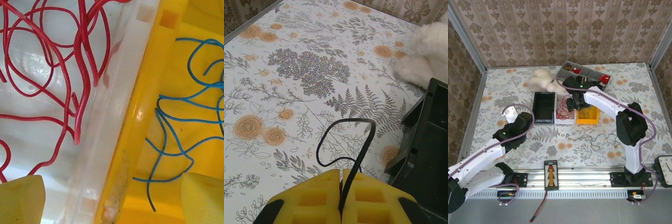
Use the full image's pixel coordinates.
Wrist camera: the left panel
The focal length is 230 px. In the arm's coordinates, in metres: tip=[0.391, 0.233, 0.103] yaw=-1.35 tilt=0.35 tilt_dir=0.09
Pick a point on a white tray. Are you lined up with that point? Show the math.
White tray: pixel (113, 134)
Spot straight below the gripper: (111, 177)
Gap right in the picture ≈ 0.002 m
Gap up in the picture ≈ 0.019 m
Picture right, in the arm's axes = (cos(yaw), sin(yaw)) = (cos(-1.35), sin(-1.35)) = (0.219, -0.976)
Picture up, in the arm's axes = (-sin(yaw), cos(yaw)) = (0.976, 0.219)
Move = gap right · picture right + gap up · picture up = 0.002 · (0.219, -0.976) + 0.019 · (0.976, 0.219) = (0.019, 0.002) m
New position = tip + move = (0.391, 0.233) + (0.019, 0.002) = (0.410, 0.235) m
Distance to move = √(0.019² + 0.002²) = 0.019 m
Lined up (within 0.02 m)? 0.019 < 0.02, so yes
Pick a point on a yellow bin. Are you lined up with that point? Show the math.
Yellow bin: pixel (200, 5)
Spot straight below the gripper: (111, 177)
Gap right in the picture ≈ 0.053 m
Gap up in the picture ≈ 0.082 m
Picture right, in the arm's axes = (cos(yaw), sin(yaw)) = (cos(-1.35), sin(-1.35)) = (0.219, -0.976)
Picture up, in the arm's axes = (-sin(yaw), cos(yaw)) = (0.976, 0.219)
Move = gap right · picture right + gap up · picture up = 0.053 · (0.219, -0.976) + 0.082 · (0.976, 0.219) = (0.092, -0.034) m
New position = tip + move = (0.391, 0.233) + (0.092, -0.034) = (0.483, 0.199) m
Distance to move = √(0.092² + (-0.034)²) = 0.098 m
Lined up (within 0.02 m)? 0.098 ≥ 0.02, so no
